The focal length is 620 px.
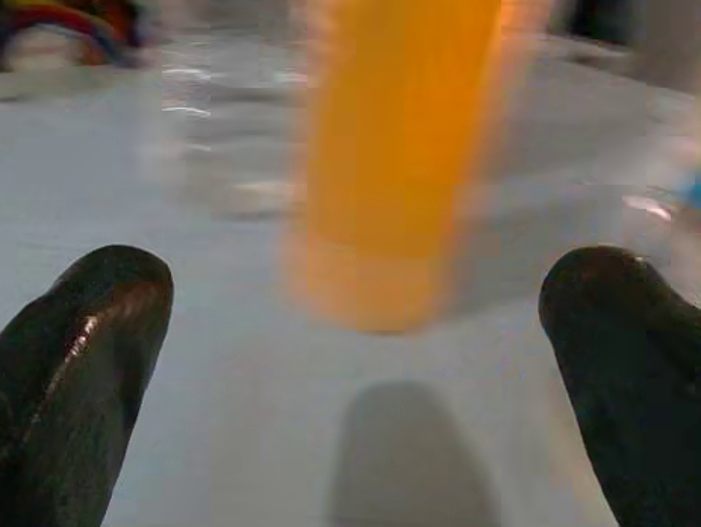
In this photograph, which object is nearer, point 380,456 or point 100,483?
point 100,483

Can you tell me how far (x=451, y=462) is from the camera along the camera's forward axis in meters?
0.160

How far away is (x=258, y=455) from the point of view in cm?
14.8

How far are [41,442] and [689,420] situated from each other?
0.069 meters

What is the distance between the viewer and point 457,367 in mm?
193

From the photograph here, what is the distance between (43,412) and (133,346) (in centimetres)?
2.2

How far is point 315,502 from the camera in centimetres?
14.2

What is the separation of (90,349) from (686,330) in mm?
71

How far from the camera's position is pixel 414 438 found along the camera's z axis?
0.541 ft

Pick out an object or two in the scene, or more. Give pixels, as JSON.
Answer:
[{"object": "orange bottle", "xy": [406, 90]}]

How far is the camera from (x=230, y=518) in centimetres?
13.2

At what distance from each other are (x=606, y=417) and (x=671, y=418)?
1.4 centimetres

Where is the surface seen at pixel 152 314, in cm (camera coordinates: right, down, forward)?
(-2.9, 0.7, 8.8)

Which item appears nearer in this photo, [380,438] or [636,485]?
[636,485]

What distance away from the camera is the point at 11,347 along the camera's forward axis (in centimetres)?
6.7

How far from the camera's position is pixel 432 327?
0.207 metres

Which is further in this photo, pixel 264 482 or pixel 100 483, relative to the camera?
pixel 264 482

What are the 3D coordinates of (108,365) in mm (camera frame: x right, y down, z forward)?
(-30, 13, 74)
